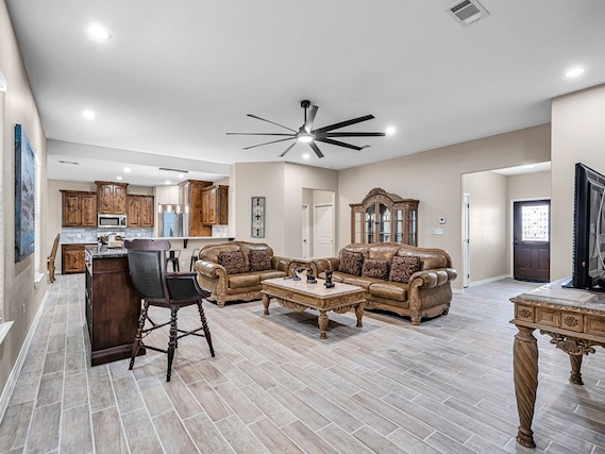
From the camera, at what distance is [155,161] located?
659 centimetres

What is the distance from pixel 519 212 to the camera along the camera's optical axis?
25.8 feet

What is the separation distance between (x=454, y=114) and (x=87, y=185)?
927 cm

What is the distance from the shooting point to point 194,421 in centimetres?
202

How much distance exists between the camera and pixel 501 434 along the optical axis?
1.94 meters

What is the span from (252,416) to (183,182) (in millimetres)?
7774

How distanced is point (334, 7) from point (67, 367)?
363 cm

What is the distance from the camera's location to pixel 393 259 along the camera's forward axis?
483cm

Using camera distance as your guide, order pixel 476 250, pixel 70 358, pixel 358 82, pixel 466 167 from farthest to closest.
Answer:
pixel 476 250 → pixel 466 167 → pixel 358 82 → pixel 70 358

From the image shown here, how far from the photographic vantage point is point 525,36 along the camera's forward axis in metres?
2.69

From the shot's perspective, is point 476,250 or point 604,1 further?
point 476,250

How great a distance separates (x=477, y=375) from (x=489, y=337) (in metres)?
1.14

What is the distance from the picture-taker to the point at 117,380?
2.54 m

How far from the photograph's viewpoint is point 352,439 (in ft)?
6.16

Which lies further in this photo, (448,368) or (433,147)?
(433,147)

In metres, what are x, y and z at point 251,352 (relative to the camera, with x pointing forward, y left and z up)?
(3.12, 0.50, -1.22)

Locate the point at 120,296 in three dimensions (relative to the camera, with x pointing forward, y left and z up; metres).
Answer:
(2.90, 1.66, -0.63)

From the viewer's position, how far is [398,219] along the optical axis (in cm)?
663

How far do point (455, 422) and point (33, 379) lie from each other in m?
3.17

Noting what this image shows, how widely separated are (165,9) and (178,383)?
2797 mm

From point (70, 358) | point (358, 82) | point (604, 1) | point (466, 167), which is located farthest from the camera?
point (466, 167)

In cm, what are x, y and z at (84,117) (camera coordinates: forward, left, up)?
(442, 304, 152)
